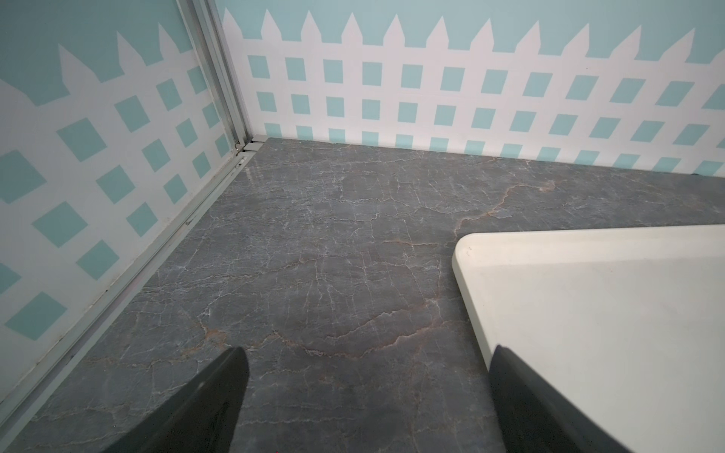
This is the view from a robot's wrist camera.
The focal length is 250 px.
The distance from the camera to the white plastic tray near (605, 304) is 21.9 cm.
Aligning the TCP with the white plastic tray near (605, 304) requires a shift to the right.
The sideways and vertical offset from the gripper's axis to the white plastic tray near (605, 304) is 20.7 cm to the right and 7.2 cm down.
